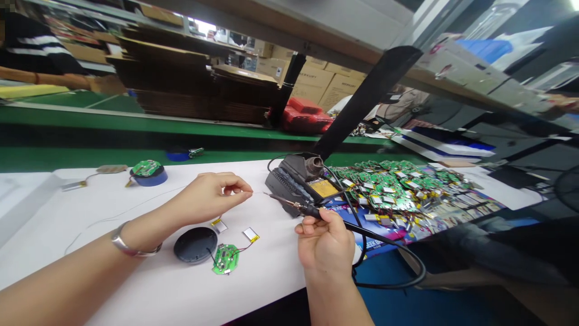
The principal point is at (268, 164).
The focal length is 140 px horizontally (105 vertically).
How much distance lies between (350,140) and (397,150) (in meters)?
0.38

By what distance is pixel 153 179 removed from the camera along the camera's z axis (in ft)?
1.03

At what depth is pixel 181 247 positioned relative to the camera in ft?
0.72

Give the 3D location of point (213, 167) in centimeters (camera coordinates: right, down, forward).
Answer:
(-16.2, 1.0, 42.1)

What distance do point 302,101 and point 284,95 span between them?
158 mm

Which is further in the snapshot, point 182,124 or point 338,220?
point 182,124

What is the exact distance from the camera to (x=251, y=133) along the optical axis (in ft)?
2.24

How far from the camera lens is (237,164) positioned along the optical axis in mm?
440

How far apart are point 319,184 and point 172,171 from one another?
389 millimetres

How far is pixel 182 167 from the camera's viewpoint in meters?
0.43

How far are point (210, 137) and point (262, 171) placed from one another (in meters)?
0.34

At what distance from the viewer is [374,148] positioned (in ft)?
3.84

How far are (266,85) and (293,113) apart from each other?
205 millimetres

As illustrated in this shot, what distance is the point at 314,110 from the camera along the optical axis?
766 millimetres

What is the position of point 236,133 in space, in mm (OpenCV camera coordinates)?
(-145, -193, 655)

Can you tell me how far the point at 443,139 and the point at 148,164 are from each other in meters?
1.52

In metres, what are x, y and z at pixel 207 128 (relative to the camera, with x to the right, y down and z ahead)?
(-0.278, -0.222, 0.645)

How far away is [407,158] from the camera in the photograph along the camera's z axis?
1016 mm

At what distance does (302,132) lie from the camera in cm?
79.4
